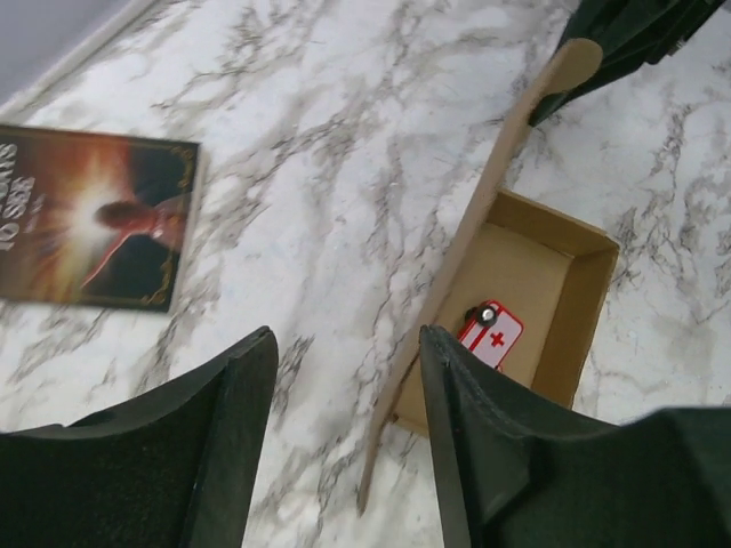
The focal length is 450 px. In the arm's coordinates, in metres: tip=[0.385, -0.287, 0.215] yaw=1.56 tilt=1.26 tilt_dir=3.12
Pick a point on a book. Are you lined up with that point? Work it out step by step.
Book: at (91, 217)
Going straight down, the gripper lands at: (346, 405)
Offset right in the picture: about -0.206 m
Offset up in the picture: about 0.143 m
Picture right, in the arm's axes = (cos(yaw), sin(yaw)) = (cos(1.56), sin(1.56)) = (0.011, 1.000)
Picture up, in the arm's axes = (-sin(yaw), cos(yaw)) = (-1.000, 0.011)
Move = offset right * picture right + offset up * picture up = -0.206 * (0.011, 1.000) + 0.143 * (-1.000, 0.011) = (-0.145, -0.204) m
Goal = tip + move = (0.385, -0.287) + (-0.145, -0.204) = (0.240, -0.491) m
Distance to move = sqrt((-0.145)^2 + (-0.204)^2) = 0.250 m
Lined up (within 0.02 m)? 0.250 >= 0.02, so no
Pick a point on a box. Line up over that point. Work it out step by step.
Box: at (537, 285)
Going straight down, the gripper lands at: (346, 405)
Offset right in the picture: about 0.152 m
Offset up in the picture: about 0.090 m
Picture right, in the arm's axes = (cos(yaw), sin(yaw)) = (cos(1.56), sin(1.56)) = (0.011, 1.000)
Picture up, in the arm's axes = (-sin(yaw), cos(yaw)) = (-1.000, 0.011)
Move = offset right * picture right + offset up * picture up = 0.152 * (0.011, 1.000) + 0.090 * (-1.000, 0.011) = (-0.088, 0.153) m
Goal = tip + move = (0.385, -0.287) + (-0.088, 0.153) = (0.297, -0.134) m
Distance to move = sqrt((-0.088)^2 + 0.153^2) = 0.177 m
Lined up before the move (within 0.02 m)? 0.177 >= 0.02, so no
